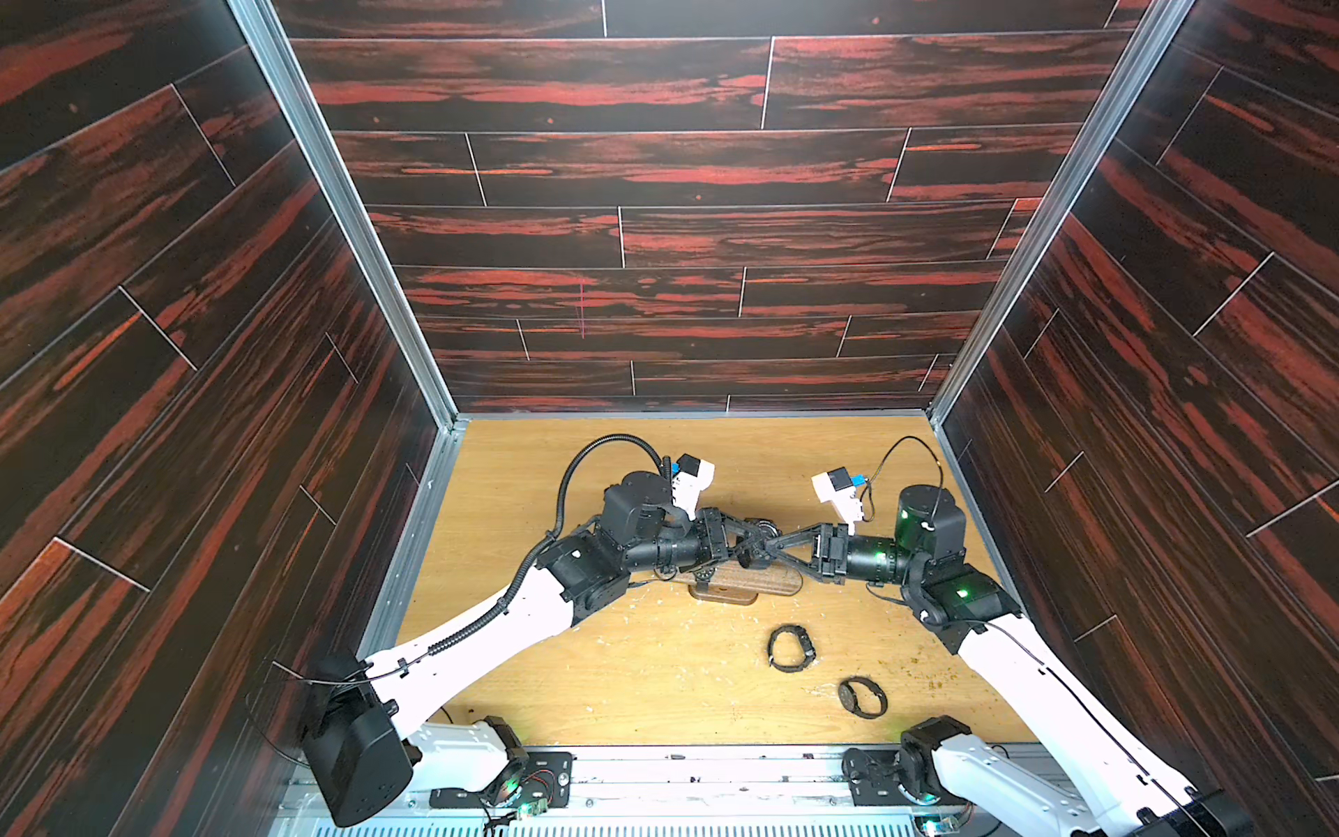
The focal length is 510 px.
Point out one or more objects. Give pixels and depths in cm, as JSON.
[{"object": "black watch with strap", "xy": [809, 652], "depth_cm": 83.8}, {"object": "thin black band watch", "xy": [845, 692], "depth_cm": 81.5}]
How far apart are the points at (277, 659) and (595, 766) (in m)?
0.484
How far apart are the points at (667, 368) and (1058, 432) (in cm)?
72.9
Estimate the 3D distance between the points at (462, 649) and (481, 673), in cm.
4.0
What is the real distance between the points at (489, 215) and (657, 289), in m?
0.317
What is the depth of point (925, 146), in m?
0.794
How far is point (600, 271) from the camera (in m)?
0.953
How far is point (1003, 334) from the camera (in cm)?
102.2
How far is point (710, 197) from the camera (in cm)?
84.9
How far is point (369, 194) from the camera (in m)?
0.859
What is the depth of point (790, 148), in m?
0.790
